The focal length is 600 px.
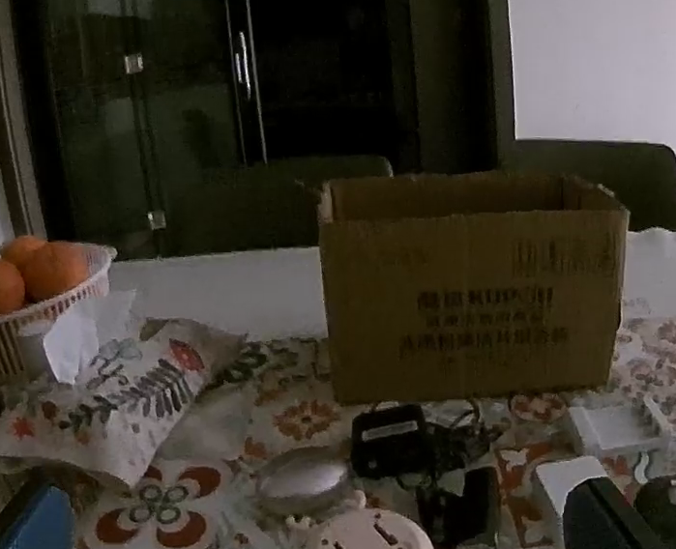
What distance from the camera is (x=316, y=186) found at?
3.033 ft

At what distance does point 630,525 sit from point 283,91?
5.741ft

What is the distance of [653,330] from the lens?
21.23 inches

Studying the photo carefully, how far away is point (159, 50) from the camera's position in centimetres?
164.9

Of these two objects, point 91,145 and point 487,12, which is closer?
point 487,12

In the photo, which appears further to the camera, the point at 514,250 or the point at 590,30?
the point at 590,30

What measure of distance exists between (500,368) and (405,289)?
102 millimetres

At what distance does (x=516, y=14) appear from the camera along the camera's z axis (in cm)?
147.3

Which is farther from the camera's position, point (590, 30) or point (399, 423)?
point (590, 30)

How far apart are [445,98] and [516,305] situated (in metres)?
1.488

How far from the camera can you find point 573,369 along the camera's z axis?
1.462ft

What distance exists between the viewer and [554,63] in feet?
4.982

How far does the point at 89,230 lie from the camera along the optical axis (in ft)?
6.094

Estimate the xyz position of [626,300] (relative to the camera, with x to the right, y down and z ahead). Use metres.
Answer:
(0.325, 0.025, 0.614)

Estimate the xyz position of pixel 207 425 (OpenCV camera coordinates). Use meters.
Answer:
(-0.104, 0.120, 0.455)

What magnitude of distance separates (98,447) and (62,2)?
5.640 ft

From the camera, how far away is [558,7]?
4.795 feet

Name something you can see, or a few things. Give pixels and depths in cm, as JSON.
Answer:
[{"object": "small black flashlight", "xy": [471, 518], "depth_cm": 30.4}]
